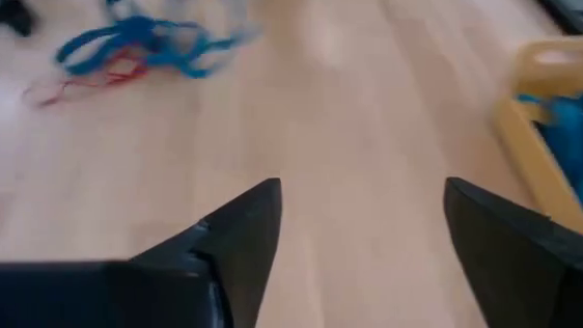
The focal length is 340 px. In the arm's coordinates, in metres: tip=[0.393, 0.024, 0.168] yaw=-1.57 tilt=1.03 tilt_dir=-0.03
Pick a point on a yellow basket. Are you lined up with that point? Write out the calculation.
Yellow basket: pixel (568, 66)
Going straight down, the gripper lands at: (333, 311)
Gap right in the image ≈ 0.238 m
Gap up in the image ≈ 0.214 m
Image right, in the arm's axes = (cos(yaw), sin(yaw)) = (cos(-1.57), sin(-1.57)) = (0.001, -1.000)
Image up, in the arm's axes = (-sin(yaw), cos(yaw)) = (1.000, 0.001)
Move = gap right × image right + gap up × image up = 0.238 × (0.001, -1.000) + 0.214 × (1.000, 0.001) = (0.214, -0.238) m
New position = tip + move = (0.393, 0.024) + (0.214, -0.238) = (0.607, -0.214) m
Distance to move = √(0.214² + (-0.238)²) = 0.320 m
Lined up (within 0.02 m)? 0.320 ≥ 0.02, so no
